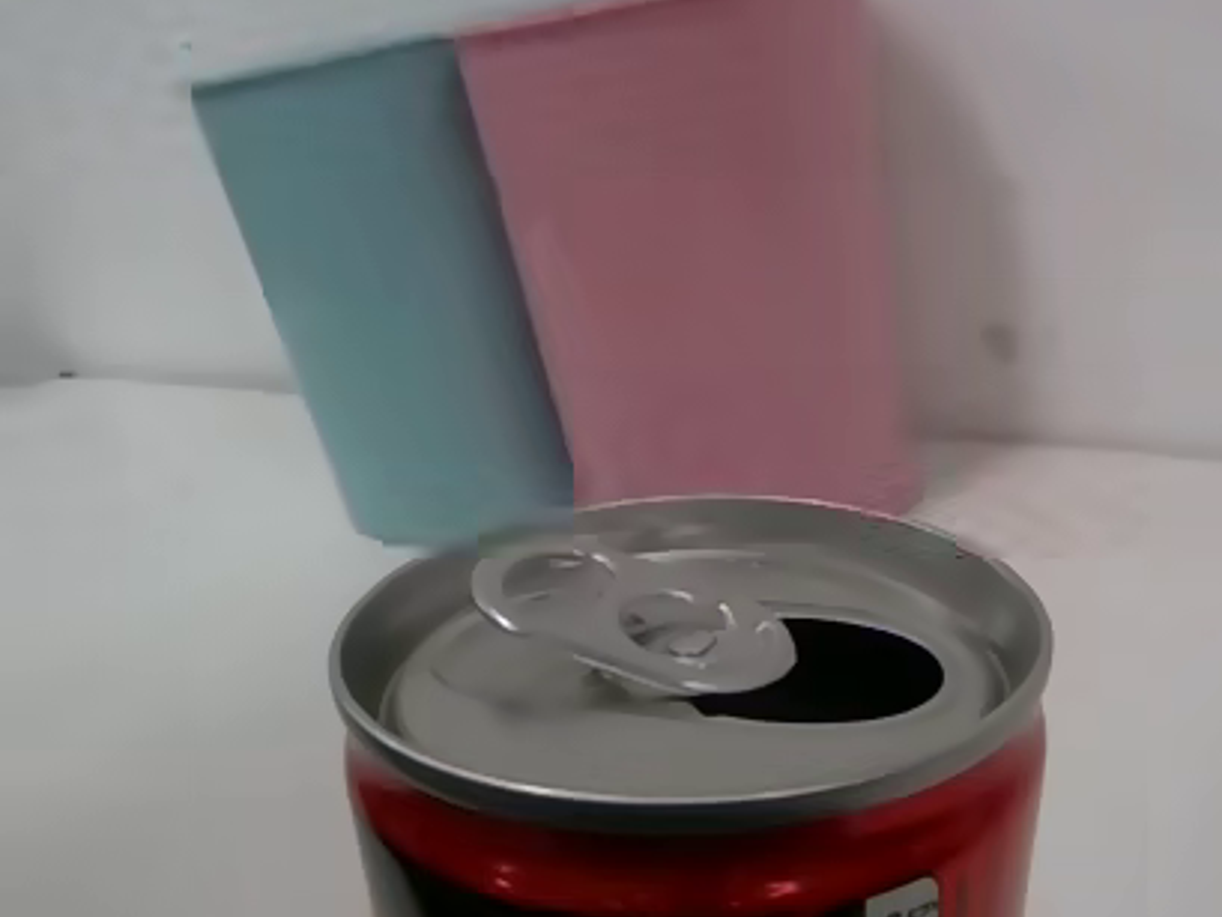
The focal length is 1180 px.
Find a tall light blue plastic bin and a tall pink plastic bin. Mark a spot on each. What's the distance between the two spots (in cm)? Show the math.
Tall light blue plastic bin: at (374, 222), depth ≈ 49.8 cm
Tall pink plastic bin: at (700, 243), depth ≈ 41.9 cm
Offset in the image plane ≈ 14.2 cm
Depth offset = 49.8 − 41.9 = 7.9 cm
Distance = √(offset in the image plane² + depth offset²) = √(14.2² + 7.9²) = 16.2 cm
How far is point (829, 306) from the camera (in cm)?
44.4
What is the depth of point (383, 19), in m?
0.646
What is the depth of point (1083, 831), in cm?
32.2
